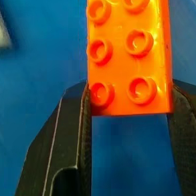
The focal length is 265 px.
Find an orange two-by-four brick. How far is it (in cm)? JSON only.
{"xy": [129, 27], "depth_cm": 9.3}
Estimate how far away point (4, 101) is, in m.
0.127
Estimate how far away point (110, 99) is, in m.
0.090
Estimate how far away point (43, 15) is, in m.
0.147
